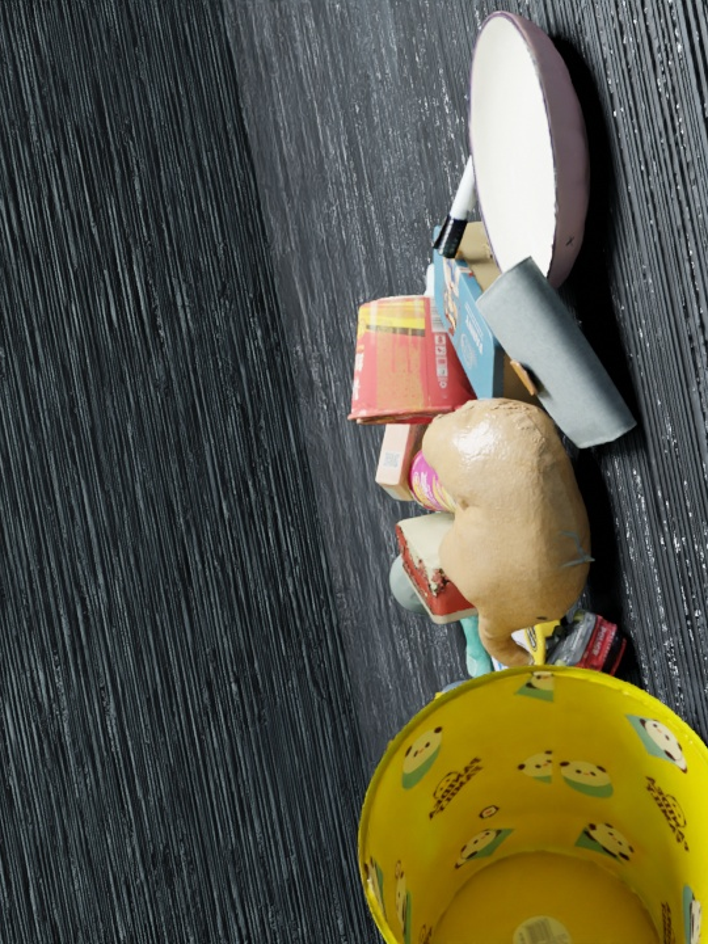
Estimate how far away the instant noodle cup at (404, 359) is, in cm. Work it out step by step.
Edge pixels: (411, 296), (411, 423)
Physical size ~ 11.9 cm
Apparent size = 423 - 296 = 127 px
Focal length ~ 1200 px
Depth = focal length * physical size / apparent size = 1200 * 11.9 / 127 = 112.4 cm
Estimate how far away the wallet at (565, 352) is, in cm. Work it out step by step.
Edge pixels: (501, 274), (611, 441)
Physical size ~ 13.5 cm
Apparent size = sqrt((611 - 501)**2 + (441 - 274)**2) = 200 px
Depth = focal length * physical size / apparent size = 1200 * 13.5 / 200 = 81.0 cm
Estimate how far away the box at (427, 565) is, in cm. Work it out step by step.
Edge pixels: (422, 515), (447, 622)
Physical size ~ 11.3 cm
Apparent size = sqrt((447 - 422)**2 + (622 - 515)**2) = 110 px
Depth = focal length * physical size / apparent size = 1200 * 11.3 / 110 = 123.3 cm
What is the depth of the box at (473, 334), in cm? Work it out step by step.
Edge pixels: (467, 223), (539, 403)
Physical size ~ 15.5 cm
Apparent size = sqrt((539 - 467)**2 + (403 - 223)**2) = 194 px
Depth = focal length * physical size / apparent size = 1200 * 15.5 / 194 = 95.9 cm
